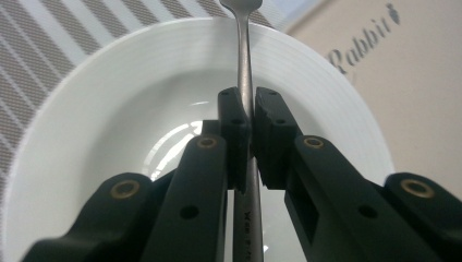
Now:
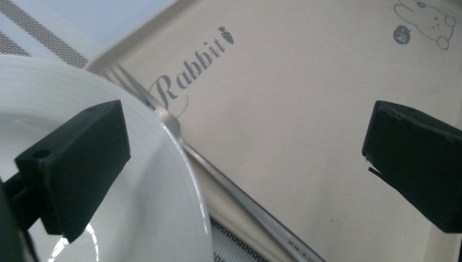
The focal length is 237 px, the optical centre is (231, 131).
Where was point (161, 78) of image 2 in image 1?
[333, 52]
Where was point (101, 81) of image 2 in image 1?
[316, 57]
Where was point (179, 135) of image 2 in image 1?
hidden
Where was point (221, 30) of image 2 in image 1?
[389, 6]
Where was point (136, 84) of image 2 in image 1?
hidden
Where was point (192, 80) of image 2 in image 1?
[359, 58]
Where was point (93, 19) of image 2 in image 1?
out of view
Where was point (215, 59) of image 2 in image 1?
[381, 39]
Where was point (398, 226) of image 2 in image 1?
out of view
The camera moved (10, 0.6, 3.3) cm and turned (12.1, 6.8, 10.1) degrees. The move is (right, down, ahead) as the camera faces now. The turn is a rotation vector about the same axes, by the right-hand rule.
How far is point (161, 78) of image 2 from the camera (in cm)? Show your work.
Same point in image 1: (333, 52)
Lens distortion: small
With the camera's turn undone = (333, 52) rotated by (-12.1, -6.8, -10.1) degrees = (287, 94)
Shift in x = 287 - 161 = 126 px
Pixels from centre = 287 - 231 = 56 px
Depth = (focal length × move right - pixels from centre × move ahead) / shift = (237 × 10 - 56 × 3.3) / 126 = (2370 - 184.8) / 126 = 2185.2 / 126 = 17.3 cm
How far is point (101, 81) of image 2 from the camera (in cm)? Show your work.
Same point in image 1: (316, 57)
Lens distortion: small
With the camera's turn undone = (316, 57) rotated by (-12.1, -6.8, -10.1) degrees = (274, 100)
Shift in x = 274 - 101 = 173 px
Pixels from centre = 274 - 231 = 43 px
Depth = (focal length × move right - pixels from centre × move ahead) / shift = (237 × 10 - 43 × 3.3) / 173 = (2370 - 141.9) / 173 = 2228.1 / 173 = 12.9 cm
